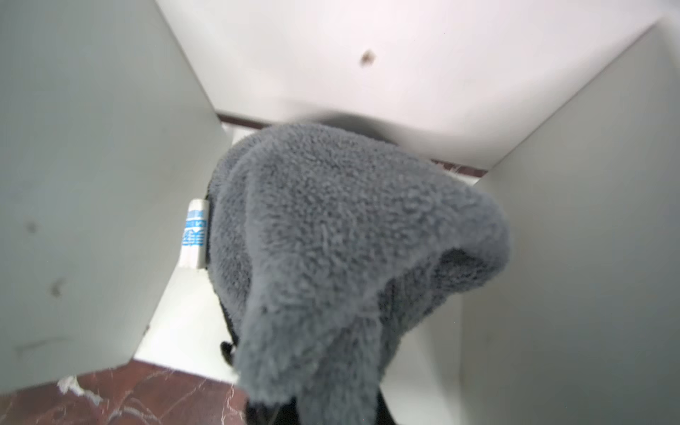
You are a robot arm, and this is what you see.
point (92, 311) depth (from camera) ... 4.0 in
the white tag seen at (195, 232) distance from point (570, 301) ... 5.7 in
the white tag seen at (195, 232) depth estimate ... 3.9 in
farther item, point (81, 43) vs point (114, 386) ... point (114, 386)
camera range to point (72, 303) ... 3.6 in
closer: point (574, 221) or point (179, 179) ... point (574, 221)
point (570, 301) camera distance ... 3.4 in
